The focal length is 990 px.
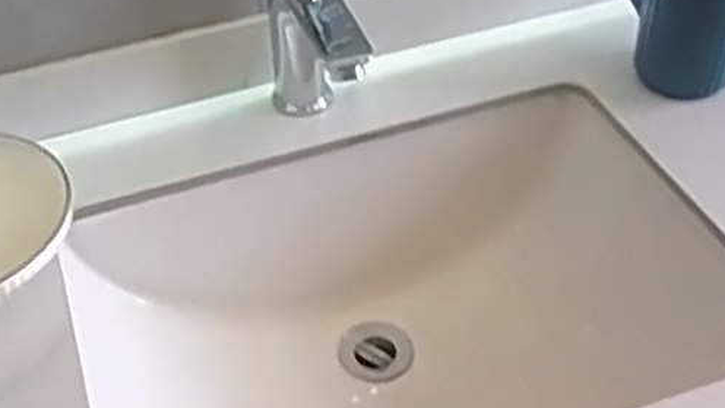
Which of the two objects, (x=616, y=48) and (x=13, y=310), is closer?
(x=13, y=310)

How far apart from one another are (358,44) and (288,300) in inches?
10.95

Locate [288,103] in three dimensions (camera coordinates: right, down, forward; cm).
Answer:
(-6.2, -8.4, 82.1)

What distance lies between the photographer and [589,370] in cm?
74.6

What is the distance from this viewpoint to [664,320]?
0.727 metres

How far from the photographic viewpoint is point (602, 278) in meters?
0.772

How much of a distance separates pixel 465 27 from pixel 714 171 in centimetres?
31.2

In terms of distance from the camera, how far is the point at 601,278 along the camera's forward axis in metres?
0.773

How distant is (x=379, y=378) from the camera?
0.812 metres

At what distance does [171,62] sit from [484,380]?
14.27 inches

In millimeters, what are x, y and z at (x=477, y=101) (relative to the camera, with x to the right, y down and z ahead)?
(97, -87, 842)

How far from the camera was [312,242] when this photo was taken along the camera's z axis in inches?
33.84

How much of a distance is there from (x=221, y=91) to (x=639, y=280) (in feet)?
1.206

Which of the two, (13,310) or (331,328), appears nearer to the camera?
(13,310)

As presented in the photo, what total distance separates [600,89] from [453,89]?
0.119m

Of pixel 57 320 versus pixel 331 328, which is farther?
pixel 331 328

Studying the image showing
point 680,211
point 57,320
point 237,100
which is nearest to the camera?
point 57,320

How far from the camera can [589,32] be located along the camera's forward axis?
846 millimetres

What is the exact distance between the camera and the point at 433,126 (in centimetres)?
84.4

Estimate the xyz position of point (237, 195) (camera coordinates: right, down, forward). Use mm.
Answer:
(-108, -8, 853)

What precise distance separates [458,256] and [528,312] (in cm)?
8.0

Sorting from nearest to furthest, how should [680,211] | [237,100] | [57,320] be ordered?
[57,320] → [680,211] → [237,100]

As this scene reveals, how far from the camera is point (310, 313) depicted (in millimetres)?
850
